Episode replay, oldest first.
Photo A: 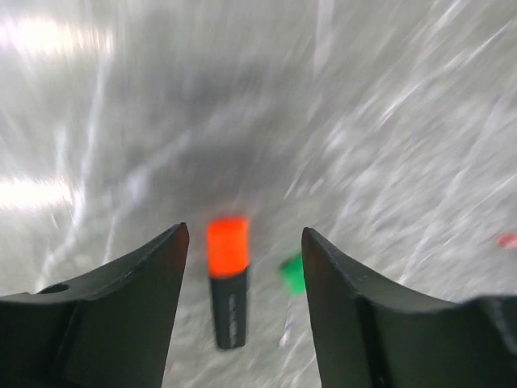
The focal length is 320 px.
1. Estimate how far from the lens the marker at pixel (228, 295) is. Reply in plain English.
It's roughly 21.1 cm from the lens.
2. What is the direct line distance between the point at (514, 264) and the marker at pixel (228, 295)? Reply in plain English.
roughly 36.1 cm
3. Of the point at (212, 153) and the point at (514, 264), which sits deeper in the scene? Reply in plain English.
Probably the point at (514, 264).
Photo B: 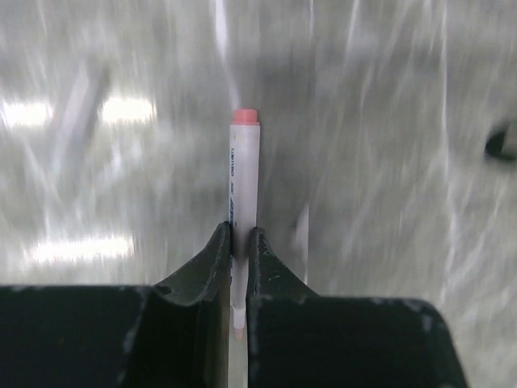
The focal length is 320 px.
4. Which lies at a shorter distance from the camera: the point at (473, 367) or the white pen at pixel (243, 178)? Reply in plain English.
That's the point at (473, 367).
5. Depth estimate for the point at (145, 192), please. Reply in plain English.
14.3 cm, roughly.
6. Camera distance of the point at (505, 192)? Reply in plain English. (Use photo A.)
Close to 31.4 cm.
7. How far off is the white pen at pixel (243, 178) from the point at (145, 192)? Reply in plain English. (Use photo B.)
My estimate is 4.5 cm.
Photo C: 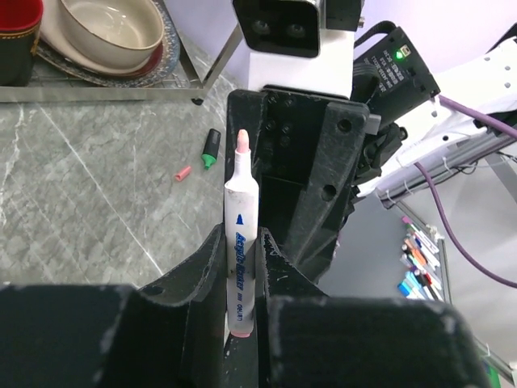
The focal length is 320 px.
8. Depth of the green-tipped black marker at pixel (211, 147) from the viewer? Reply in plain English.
The camera is 56.1 cm from the green-tipped black marker at pixel (211, 147).
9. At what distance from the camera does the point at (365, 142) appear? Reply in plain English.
Looks like 27.9 cm.
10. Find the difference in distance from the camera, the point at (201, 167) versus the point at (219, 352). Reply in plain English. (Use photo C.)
The gap is 44.4 cm.
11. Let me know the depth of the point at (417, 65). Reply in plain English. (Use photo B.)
Roughly 15.4 cm from the viewpoint.
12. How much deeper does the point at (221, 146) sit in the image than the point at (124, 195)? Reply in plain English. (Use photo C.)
It's 16.0 cm farther away.
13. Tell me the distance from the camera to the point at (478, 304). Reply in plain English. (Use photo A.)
3.7 cm, roughly.
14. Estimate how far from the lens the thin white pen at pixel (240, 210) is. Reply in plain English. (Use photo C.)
Approximately 11.9 cm.
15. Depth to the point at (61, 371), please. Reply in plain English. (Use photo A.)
About 6.0 cm from the camera.
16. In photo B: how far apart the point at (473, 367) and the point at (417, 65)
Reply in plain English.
Roughly 15.8 cm in a straight line.
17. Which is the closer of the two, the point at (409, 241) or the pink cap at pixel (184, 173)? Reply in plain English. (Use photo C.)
The pink cap at pixel (184, 173).
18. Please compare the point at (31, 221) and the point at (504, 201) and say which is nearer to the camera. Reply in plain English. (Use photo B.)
The point at (31, 221) sits closer.
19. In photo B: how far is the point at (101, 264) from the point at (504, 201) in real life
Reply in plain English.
Straight line: 22.6 cm.
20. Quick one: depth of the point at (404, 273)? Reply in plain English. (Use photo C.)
The depth is 76.3 cm.
